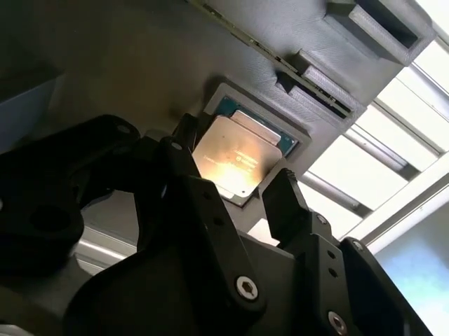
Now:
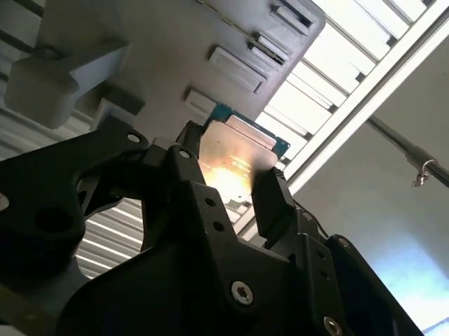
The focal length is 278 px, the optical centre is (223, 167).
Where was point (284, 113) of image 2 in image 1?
[330, 178]
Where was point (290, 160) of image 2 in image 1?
hidden
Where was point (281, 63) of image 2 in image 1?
[345, 115]
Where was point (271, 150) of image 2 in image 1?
moved
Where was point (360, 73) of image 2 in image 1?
out of view
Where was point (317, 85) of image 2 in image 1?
[389, 136]
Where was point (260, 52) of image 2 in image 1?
[307, 96]
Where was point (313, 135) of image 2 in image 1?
[371, 206]
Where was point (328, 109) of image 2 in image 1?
[401, 171]
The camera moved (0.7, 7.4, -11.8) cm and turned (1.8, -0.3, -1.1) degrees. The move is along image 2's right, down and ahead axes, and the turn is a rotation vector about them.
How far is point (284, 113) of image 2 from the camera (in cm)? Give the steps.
In image 1: (330, 178)
Lens distortion: small
Corrected for the turn = (330, 178) rotated by (-1.8, 0.3, 1.1) degrees = (332, 189)
Parallax in y = 189 − 113 = 76 px
Pixels from centre = 189 − 167 = 22 px
Depth = (focal length × move down − pixels from centre × move ahead) ÷ parallax = (278 × 7.4 − 22 × (-11.8)) ÷ 76 = (2057.2 − (-259.6)) ÷ 76 = 2316.8 ÷ 76 = 30.5 cm
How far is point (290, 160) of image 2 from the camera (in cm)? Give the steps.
In image 1: hidden, so can't triangulate
Estimated depth ≈ 33.6 cm
